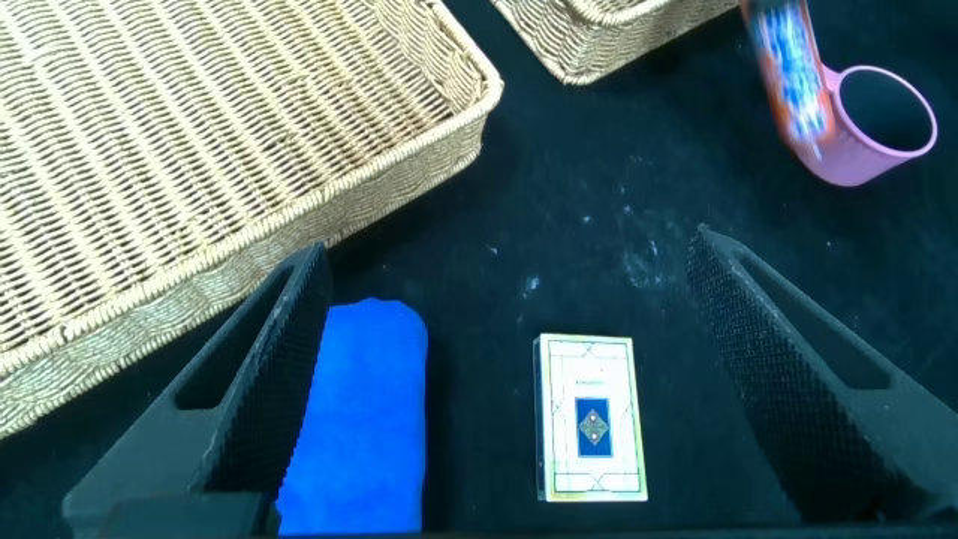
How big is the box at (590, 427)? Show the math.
True size: about 9.3 cm
Opposite edges: (587, 336), (593, 500)
Size in pixels = sqrt((593 - 587)^2 + (500 - 336)^2) = 164 px
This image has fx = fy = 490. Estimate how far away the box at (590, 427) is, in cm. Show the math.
Distance from the camera = focal length * true size / size in pixels = 490 * 9.3 / 164 = 27.8 cm
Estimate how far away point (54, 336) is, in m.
0.210
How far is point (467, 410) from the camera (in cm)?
29.0
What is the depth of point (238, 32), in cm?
35.8
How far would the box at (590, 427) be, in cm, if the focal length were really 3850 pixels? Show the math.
Distance from the camera = focal length * true size / size in pixels = 3850 * 9.3 / 164 = 218.3 cm
